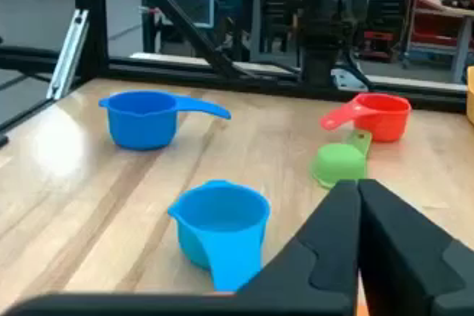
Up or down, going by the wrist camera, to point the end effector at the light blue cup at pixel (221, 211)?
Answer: Down, toward the light blue cup at pixel (221, 211).
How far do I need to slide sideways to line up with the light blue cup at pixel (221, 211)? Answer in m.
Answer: I'd say 0.083 meters left.
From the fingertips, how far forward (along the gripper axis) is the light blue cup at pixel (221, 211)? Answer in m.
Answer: Looks like 0.241 meters.
